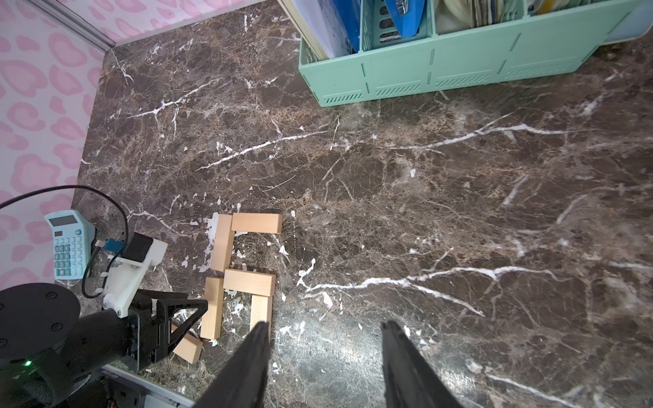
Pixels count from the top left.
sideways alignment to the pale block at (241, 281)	13 centimetres to the left.
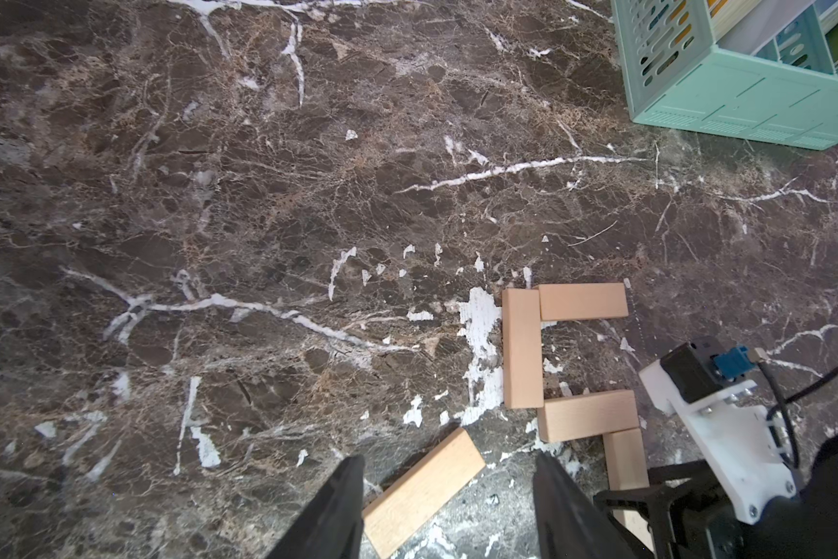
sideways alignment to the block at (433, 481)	1 centimetre to the left.
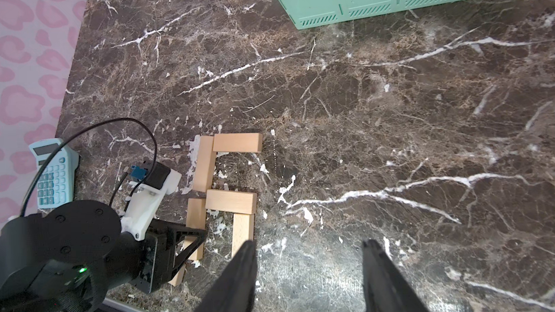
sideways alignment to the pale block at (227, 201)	13 centimetres to the left.
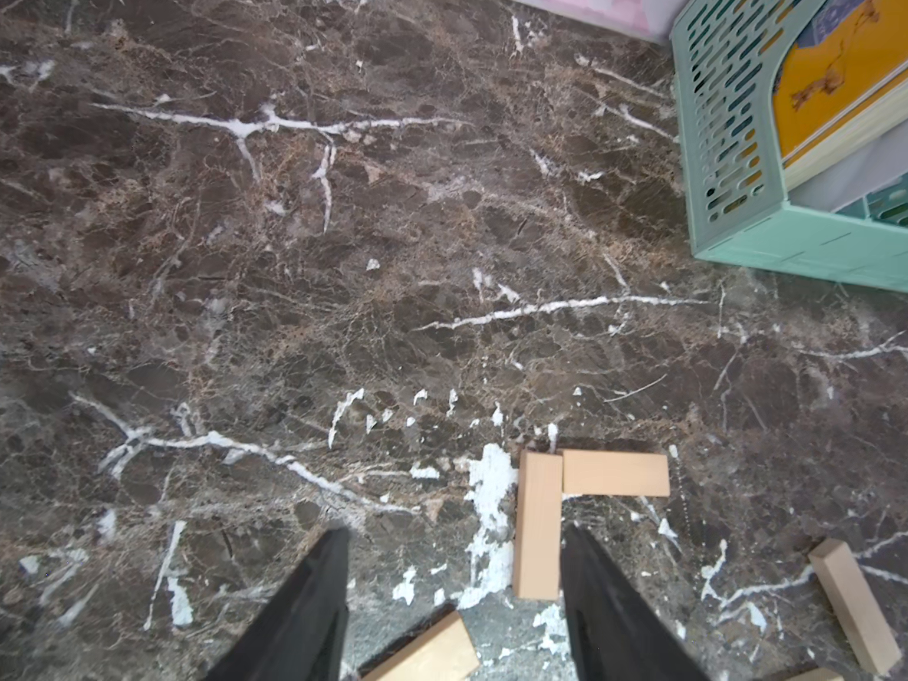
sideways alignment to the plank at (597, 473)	10 centimetres to the right.
